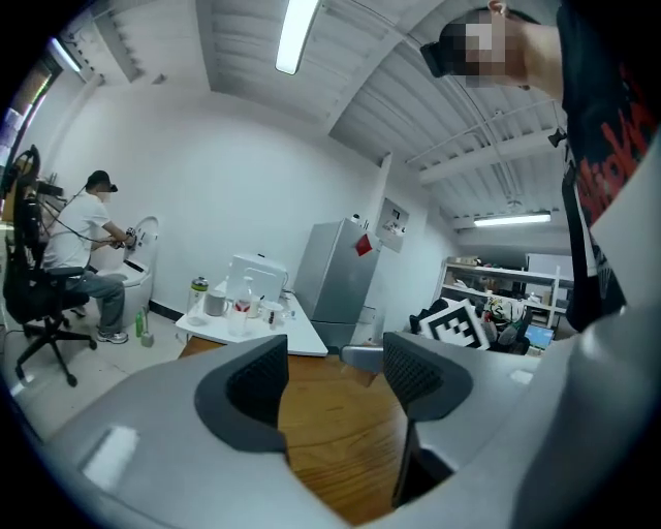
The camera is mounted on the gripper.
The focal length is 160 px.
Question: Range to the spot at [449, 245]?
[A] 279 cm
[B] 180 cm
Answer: A

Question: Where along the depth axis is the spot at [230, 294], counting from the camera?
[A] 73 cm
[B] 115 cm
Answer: A

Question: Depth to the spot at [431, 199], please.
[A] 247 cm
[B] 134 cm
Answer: A

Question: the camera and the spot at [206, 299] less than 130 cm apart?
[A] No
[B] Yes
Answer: B

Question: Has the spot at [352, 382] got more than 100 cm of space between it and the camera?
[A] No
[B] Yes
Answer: A

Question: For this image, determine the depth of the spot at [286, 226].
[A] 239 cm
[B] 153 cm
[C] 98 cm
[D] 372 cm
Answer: B

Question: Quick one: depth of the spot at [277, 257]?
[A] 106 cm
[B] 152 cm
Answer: B

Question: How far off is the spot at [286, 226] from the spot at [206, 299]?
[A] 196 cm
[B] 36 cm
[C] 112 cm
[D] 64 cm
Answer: C

